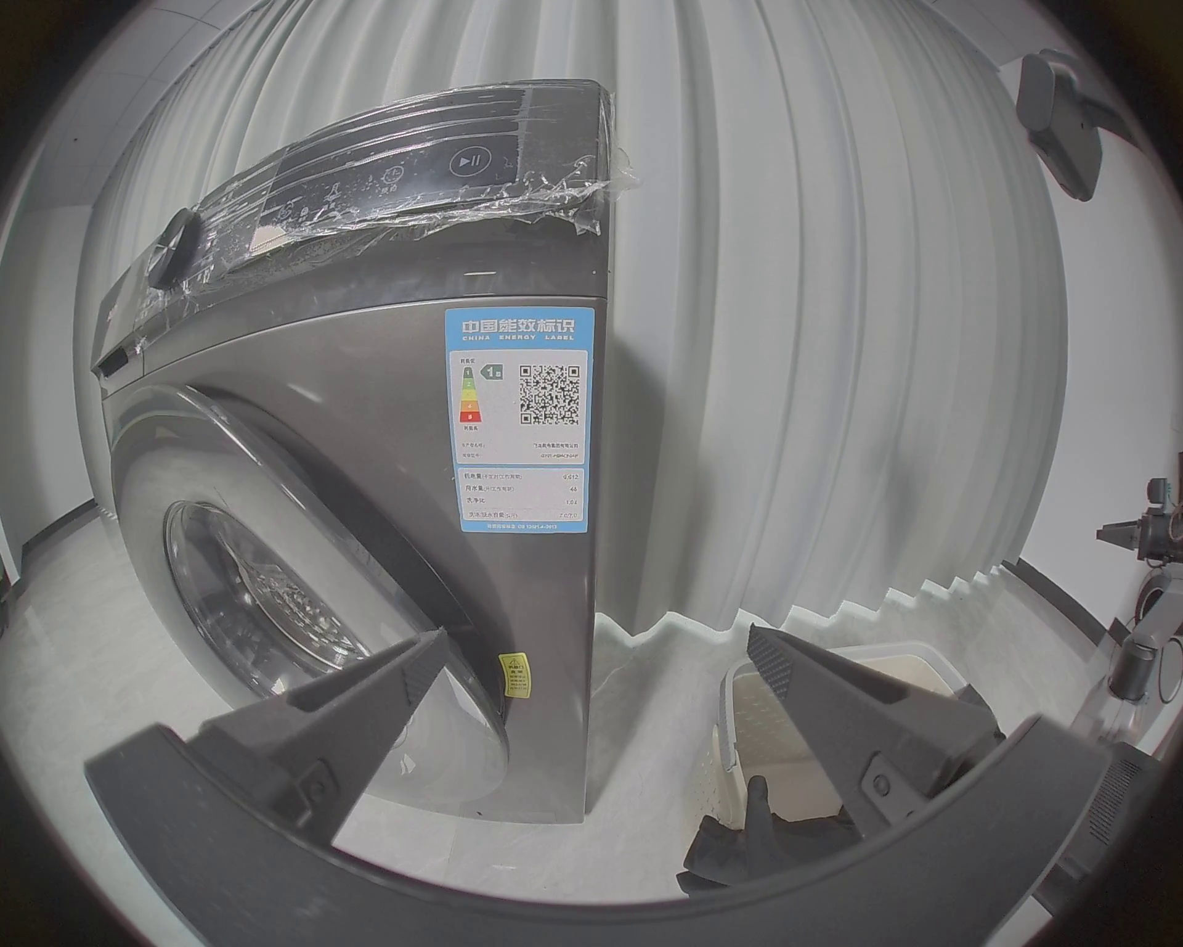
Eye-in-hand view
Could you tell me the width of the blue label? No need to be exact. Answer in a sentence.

It's about 7 cm across.

